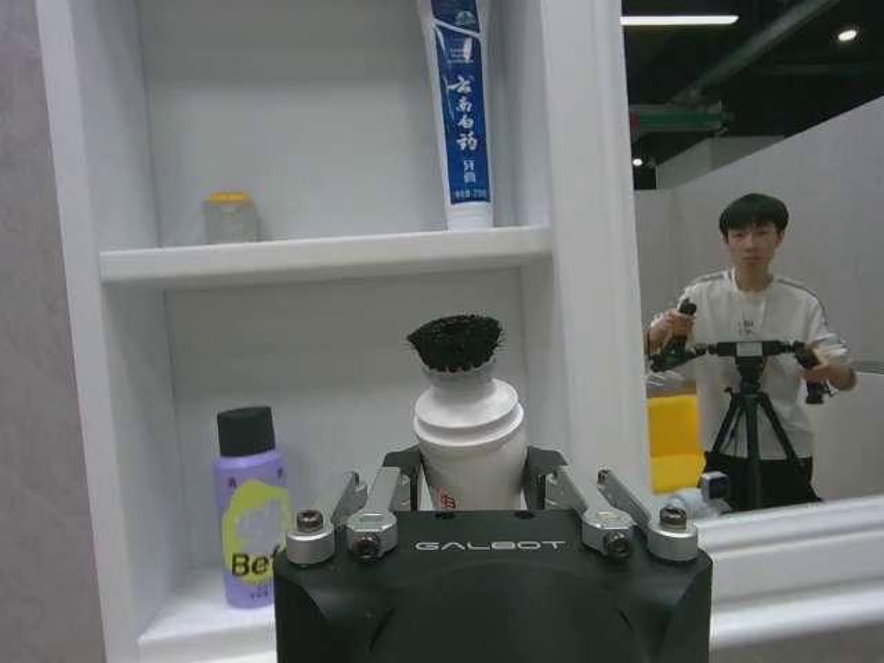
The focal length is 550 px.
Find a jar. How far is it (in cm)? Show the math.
Location: (231, 217)
Edges: (204, 219), (259, 215)
Apparent span = sqrt((259 - 204)^2 + (219 - 215)^2) = 55 px
True span ≈ 3.8 cm
Depth = focal length * true span / apparent span = 550 * 3.8 / 55 = 38.0 cm
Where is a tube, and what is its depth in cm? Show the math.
Location: (462, 112)
Edges: (438, 115), (486, 112)
Apparent span = sqrt((486 - 438)^2 + (115 - 112)^2) = 48 px
True span ≈ 3.3 cm
Depth = focal length * true span / apparent span = 550 * 3.3 / 48 = 37.8 cm
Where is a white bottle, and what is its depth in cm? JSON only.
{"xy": [467, 434], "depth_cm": 18.9}
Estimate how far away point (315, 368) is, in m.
0.417
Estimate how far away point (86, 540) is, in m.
0.402
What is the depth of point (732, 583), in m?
0.332
